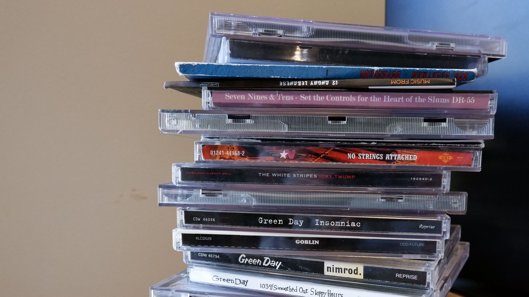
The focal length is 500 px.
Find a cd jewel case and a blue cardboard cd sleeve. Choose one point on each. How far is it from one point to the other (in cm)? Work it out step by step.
Cd jewel case: at (323, 124), depth ~ 21.5 cm
Blue cardboard cd sleeve: at (312, 71), depth ~ 20.7 cm
Gap across the image ~ 2.2 cm
Depth gap = 21.5 - 20.7 = 0.8 cm
Total distance = sqrt(gap across the image**2 + depth gap**2) = sqrt(2.2**2 + 0.8**2) = 2.3 cm
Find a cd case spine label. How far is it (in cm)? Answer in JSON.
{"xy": [349, 100], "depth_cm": 20.9}
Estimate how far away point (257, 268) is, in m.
0.220
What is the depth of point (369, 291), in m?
0.209
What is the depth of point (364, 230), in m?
0.217
